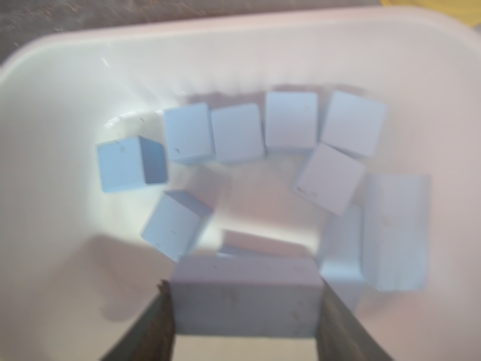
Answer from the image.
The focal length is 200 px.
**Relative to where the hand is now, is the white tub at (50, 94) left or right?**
Left.

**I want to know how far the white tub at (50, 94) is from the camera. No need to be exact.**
12cm.

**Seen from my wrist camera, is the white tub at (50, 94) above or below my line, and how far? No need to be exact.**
Up: 8cm.

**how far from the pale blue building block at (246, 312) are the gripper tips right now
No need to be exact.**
2cm.

